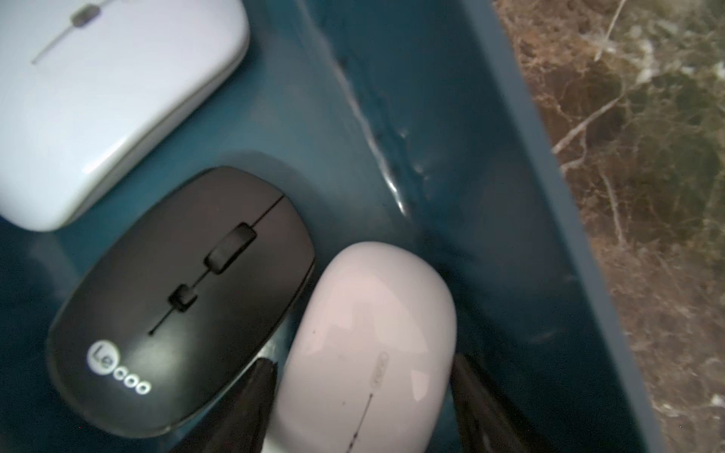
Could you tell me the width of the black mouse at [177, 307]? Give it in cm. Return JSON. -> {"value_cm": 5.5}
Compute the depth of the white mouse at [363, 384] in camera coordinates. Give it in cm. Return JSON. -> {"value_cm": 7.4}
Of the dark teal storage box and the black mouse at [177, 307], which has the smaller depth? Return JSON. -> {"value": "black mouse"}
